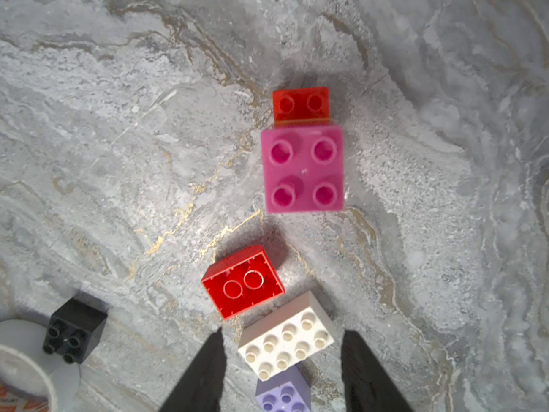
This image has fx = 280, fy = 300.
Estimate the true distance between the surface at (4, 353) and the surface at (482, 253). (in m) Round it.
about 0.39 metres
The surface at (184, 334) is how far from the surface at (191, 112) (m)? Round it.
about 0.16 metres
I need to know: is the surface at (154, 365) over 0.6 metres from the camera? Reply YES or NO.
NO
